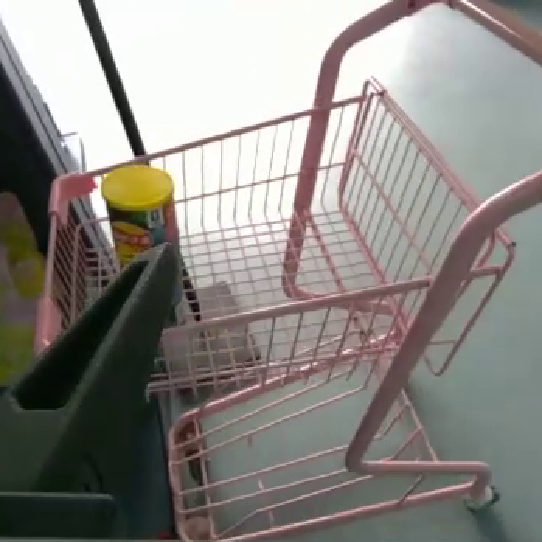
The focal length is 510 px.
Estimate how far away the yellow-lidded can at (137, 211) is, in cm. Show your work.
True size: about 6.2 cm
Edge pixels: (109, 219), (173, 203)
Apparent size = sqrt((173 - 109)^2 + (219 - 203)^2) = 66 px
Distance = focal length * true size / apparent size = 510 * 6.2 / 66 = 47.9 cm
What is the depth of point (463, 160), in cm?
213.2
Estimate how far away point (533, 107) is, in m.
2.42
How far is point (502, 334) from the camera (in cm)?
146.5
